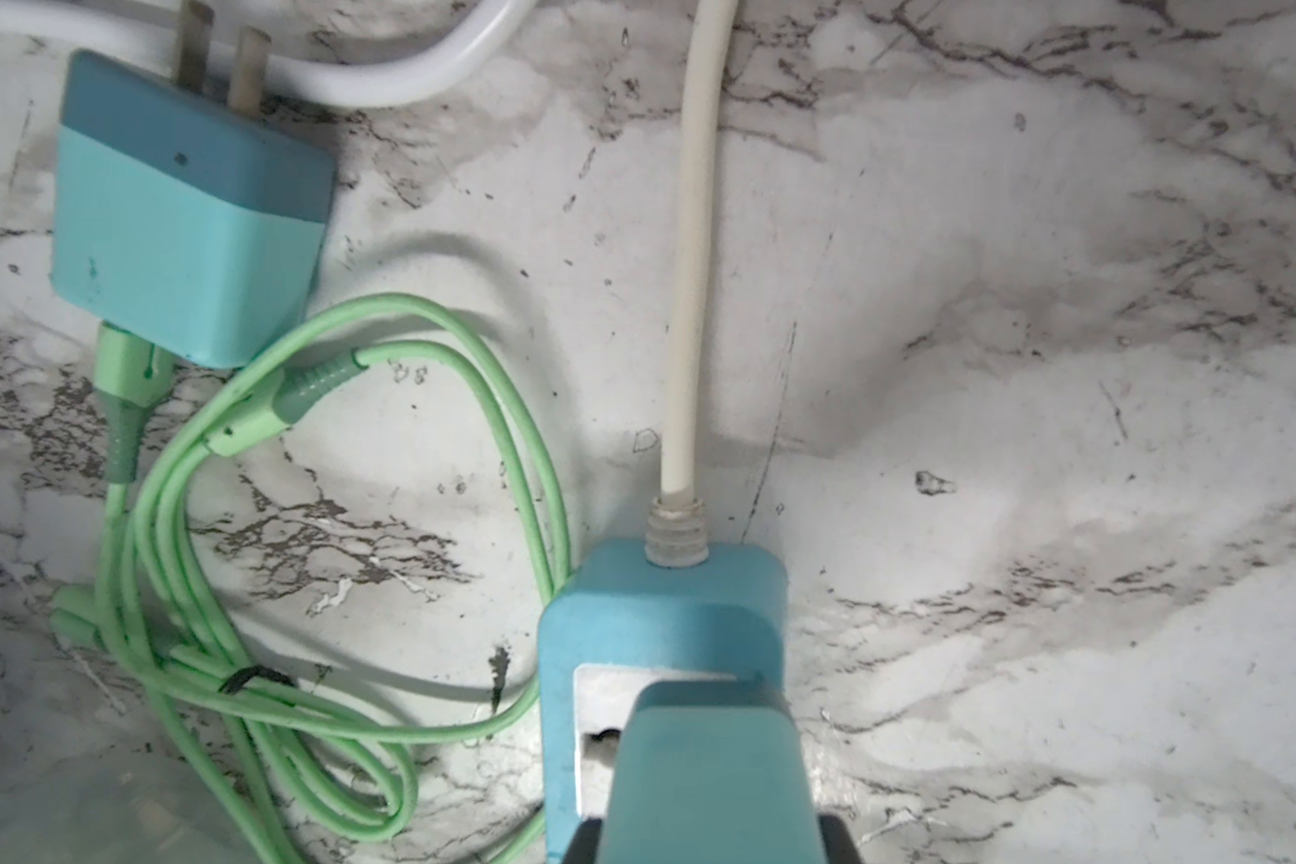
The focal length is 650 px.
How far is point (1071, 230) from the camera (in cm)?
12.9
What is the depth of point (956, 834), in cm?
15.8
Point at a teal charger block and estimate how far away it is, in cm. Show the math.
Pixel: (192, 198)
Endpoints: (129, 332), (220, 104)
Span in the image = sqrt((220 - 129)^2 + (332 - 104)^2) = 245 px
Real span ≈ 4.6 cm
Distance from the camera = focal length * real span / span in the image = 650 * 4.6 / 245 = 12.2 cm
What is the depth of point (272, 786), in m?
0.184
